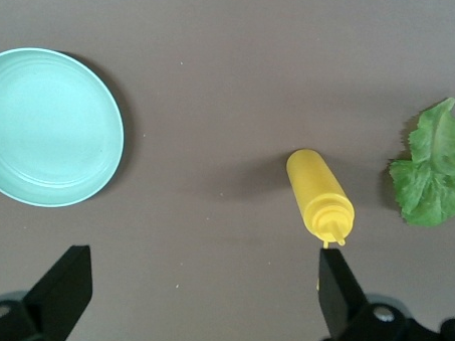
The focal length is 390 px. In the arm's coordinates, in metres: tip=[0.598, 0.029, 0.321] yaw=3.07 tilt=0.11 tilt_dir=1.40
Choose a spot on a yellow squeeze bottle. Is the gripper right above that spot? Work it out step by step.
Yellow squeeze bottle: pixel (318, 194)
Going straight down, the gripper lands at: (225, 105)
Error right in the image ≈ 0.090 m
Error up in the image ≈ -0.060 m
Image right, in the arm's axes = (cos(yaw), sin(yaw)) = (cos(3.07), sin(3.07)) = (-0.997, 0.072)
Image up, in the arm's axes = (-sin(yaw), cos(yaw)) = (-0.072, -0.997)
Move = error right * image right + error up * image up = 0.090 * (-0.997, 0.072) + (-0.060) * (-0.072, -0.997) = (-0.085, 0.066) m
Goal = tip + move = (0.598, 0.029) + (-0.085, 0.066) = (0.513, 0.095) m
Length of the move = sqrt((-0.085)^2 + 0.066^2) = 0.108 m
Lined up (within 0.02 m)? 0.108 >= 0.02, so no
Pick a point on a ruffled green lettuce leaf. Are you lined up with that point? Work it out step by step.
Ruffled green lettuce leaf: pixel (437, 173)
Going straight down, the gripper lands at: (225, 105)
Error right in the image ≈ 0.265 m
Error up in the image ≈ -0.088 m
Image right, in the arm's axes = (cos(yaw), sin(yaw)) = (cos(3.07), sin(3.07)) = (-0.997, 0.072)
Image up, in the arm's axes = (-sin(yaw), cos(yaw)) = (-0.072, -0.997)
Move = error right * image right + error up * image up = 0.265 * (-0.997, 0.072) + (-0.088) * (-0.072, -0.997) = (-0.258, 0.107) m
Goal = tip + move = (0.598, 0.029) + (-0.258, 0.107) = (0.340, 0.136) m
Length of the move = sqrt((-0.258)^2 + 0.107^2) = 0.279 m
Lined up (within 0.02 m)? 0.279 >= 0.02, so no
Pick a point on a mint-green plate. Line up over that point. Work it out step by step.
Mint-green plate: pixel (39, 126)
Going straight down, the gripper lands at: (225, 105)
Error right in the image ≈ -0.232 m
Error up in the image ≈ -0.023 m
Image right, in the arm's axes = (cos(yaw), sin(yaw)) = (cos(3.07), sin(3.07)) = (-0.997, 0.072)
Image up, in the arm's axes = (-sin(yaw), cos(yaw)) = (-0.072, -0.997)
Move = error right * image right + error up * image up = -0.232 * (-0.997, 0.072) + (-0.023) * (-0.072, -0.997) = (0.233, 0.006) m
Goal = tip + move = (0.598, 0.029) + (0.233, 0.006) = (0.831, 0.035) m
Length of the move = sqrt(0.233^2 + 0.006^2) = 0.233 m
Already lined up (within 0.02 m)? 0.233 >= 0.02, so no
